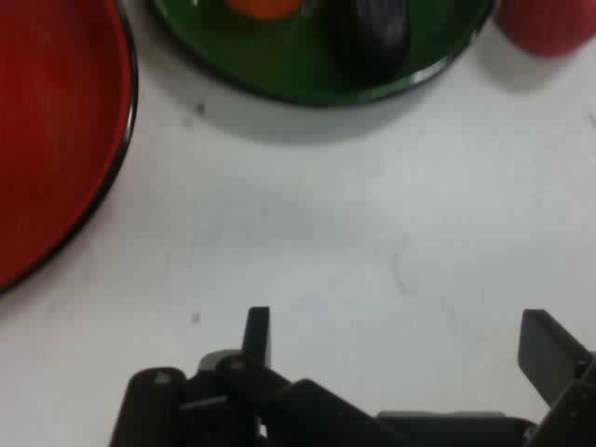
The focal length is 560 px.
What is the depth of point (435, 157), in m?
0.341
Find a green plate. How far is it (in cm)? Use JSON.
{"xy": [284, 60], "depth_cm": 33.6}
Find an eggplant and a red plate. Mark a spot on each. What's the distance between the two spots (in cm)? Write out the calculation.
Eggplant: at (371, 30), depth ≈ 30.6 cm
Red plate: at (69, 83), depth ≈ 31.2 cm
Offset across the image ≈ 16.7 cm
Depth offset = 31.2 − 30.6 = 0.6 cm
Straight-line distance = √(offset across the image² + depth offset²) = √(16.7² + 0.6²) = 16.7 cm
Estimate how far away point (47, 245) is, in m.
0.272
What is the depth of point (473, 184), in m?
0.339
